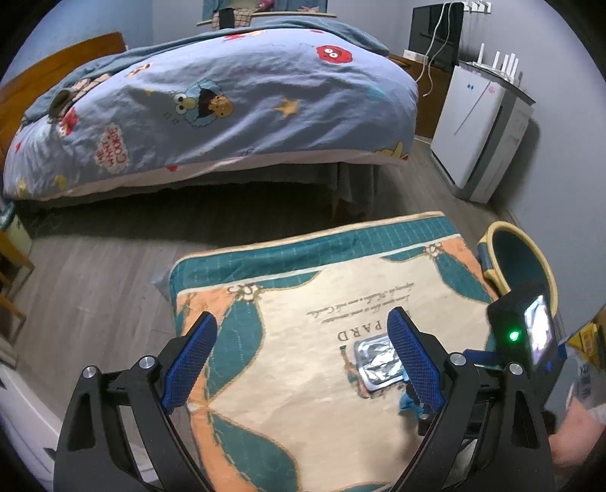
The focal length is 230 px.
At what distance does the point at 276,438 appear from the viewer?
0.647 ft

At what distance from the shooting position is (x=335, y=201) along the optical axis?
26.89 inches

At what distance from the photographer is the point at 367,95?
0.368 meters

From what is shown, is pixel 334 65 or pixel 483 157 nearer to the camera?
pixel 334 65

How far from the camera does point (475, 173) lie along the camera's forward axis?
750 millimetres

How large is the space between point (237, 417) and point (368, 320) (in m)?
0.209

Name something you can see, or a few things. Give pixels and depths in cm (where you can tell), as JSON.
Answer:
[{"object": "white appliance", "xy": [484, 125], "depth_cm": 59.2}, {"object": "foil tray", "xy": [374, 359], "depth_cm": 25.7}, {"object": "blue cartoon duvet", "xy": [212, 101], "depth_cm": 41.3}, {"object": "rug", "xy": [284, 359], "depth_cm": 26.0}, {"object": "glove", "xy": [407, 405], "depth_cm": 22.0}, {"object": "bin", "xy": [522, 265]}]

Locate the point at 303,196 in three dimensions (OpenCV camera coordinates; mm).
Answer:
(-1, -186, 793)

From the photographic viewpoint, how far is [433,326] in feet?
0.947

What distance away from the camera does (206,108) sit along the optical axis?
422mm

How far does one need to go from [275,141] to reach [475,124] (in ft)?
2.721

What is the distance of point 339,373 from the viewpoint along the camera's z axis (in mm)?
252

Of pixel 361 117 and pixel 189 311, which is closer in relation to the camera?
pixel 189 311

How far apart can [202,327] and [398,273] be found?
313 mm

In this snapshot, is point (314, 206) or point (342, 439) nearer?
point (342, 439)

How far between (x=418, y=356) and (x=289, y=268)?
0.267 meters

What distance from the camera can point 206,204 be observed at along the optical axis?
29.51 inches

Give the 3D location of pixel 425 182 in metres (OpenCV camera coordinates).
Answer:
(0.546, -0.301, 0.914)
